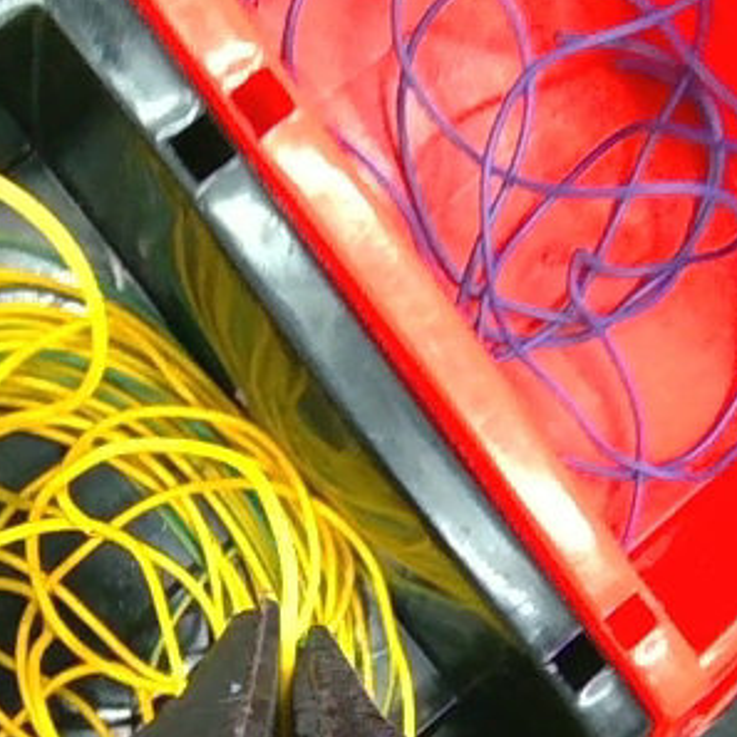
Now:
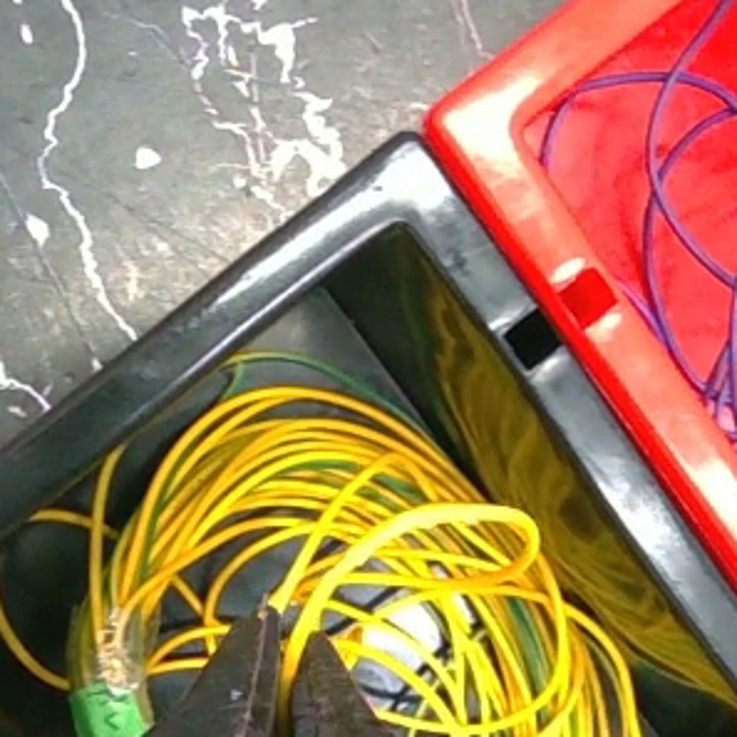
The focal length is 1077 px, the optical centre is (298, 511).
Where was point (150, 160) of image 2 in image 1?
out of view
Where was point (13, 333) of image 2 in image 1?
out of view
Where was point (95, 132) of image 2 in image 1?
out of view
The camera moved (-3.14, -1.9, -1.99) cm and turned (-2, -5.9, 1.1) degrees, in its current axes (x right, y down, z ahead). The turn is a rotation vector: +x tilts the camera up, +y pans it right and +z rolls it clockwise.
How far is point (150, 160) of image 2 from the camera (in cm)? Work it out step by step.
Same point in image 1: out of view, so can't triangulate
Estimated depth ≈ 22.1 cm
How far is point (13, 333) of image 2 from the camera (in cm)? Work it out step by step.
Same point in image 1: out of view, so can't triangulate
Estimated depth ≈ 22.2 cm
